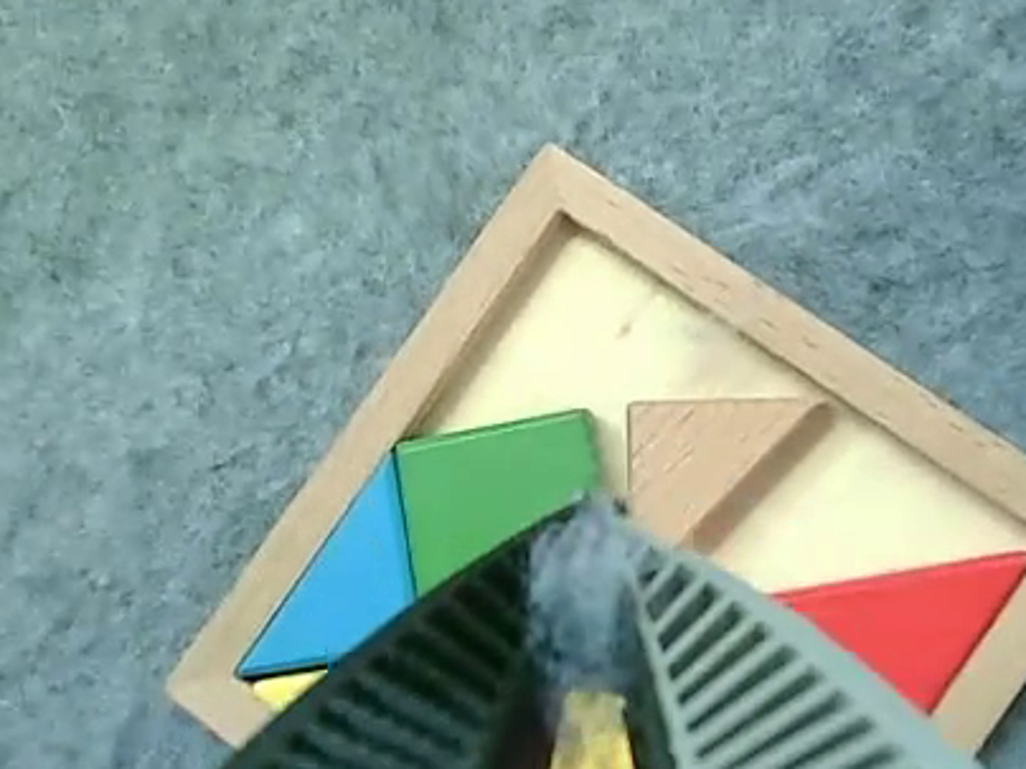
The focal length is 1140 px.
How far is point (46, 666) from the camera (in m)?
0.216
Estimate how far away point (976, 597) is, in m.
0.188
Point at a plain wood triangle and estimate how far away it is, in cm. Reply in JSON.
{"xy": [704, 458], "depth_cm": 20.1}
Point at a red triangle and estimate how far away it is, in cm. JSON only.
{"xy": [907, 620], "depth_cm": 18.9}
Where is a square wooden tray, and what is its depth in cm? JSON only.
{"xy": [857, 361], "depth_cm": 19.9}
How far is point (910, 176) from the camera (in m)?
0.206
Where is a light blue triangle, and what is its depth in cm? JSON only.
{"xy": [344, 592], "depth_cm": 20.3}
